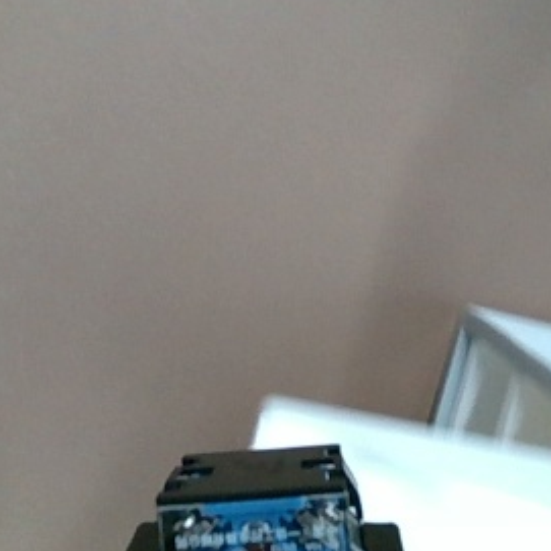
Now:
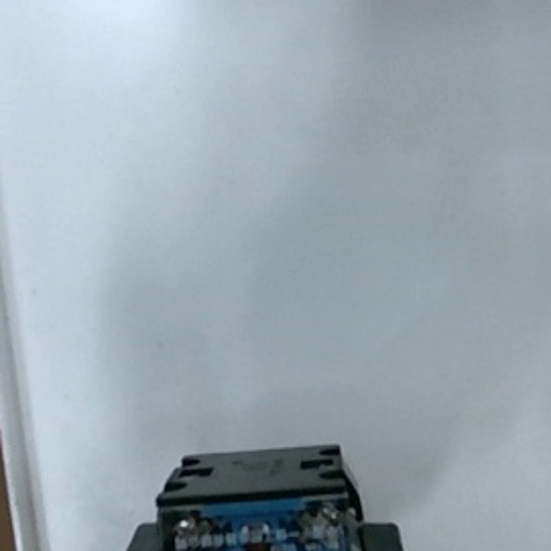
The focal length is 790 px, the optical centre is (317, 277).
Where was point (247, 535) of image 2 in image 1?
moved
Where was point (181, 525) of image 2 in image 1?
moved
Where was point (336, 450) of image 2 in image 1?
on the gripper
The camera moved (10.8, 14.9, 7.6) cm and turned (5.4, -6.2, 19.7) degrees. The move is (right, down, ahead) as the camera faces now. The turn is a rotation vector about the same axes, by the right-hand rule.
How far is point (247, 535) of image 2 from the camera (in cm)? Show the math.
Match in image 1: it moved, so can't triangulate
Estimated depth: about 13.9 cm
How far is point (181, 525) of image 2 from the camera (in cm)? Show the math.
Match in image 1: it moved, so can't triangulate
Estimated depth: about 14.0 cm
